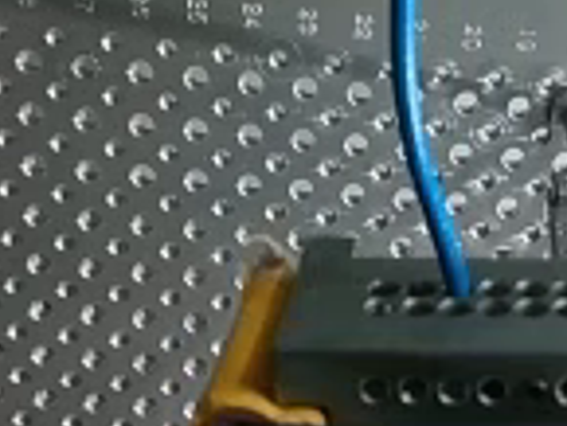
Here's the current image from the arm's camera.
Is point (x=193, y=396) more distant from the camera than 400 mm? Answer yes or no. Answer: Yes.
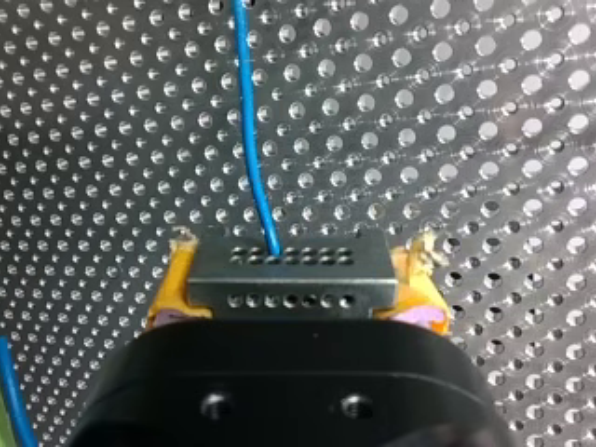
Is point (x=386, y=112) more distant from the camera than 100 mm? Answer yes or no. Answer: Yes.
